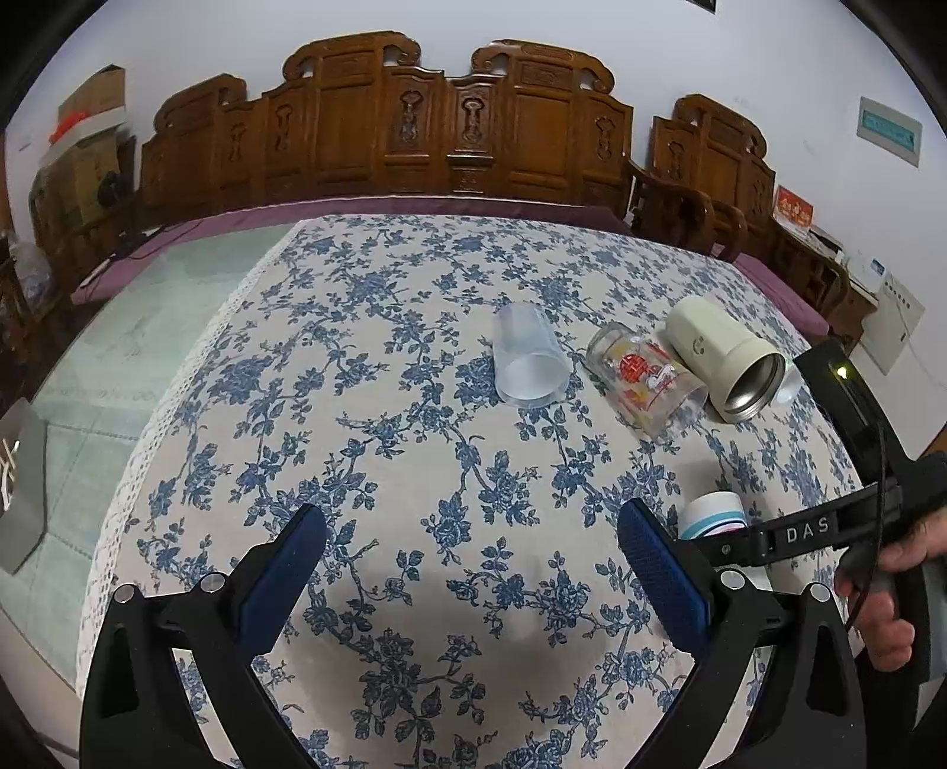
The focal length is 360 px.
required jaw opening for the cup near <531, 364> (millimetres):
55
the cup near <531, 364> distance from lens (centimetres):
28.0
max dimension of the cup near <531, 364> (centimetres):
9.1
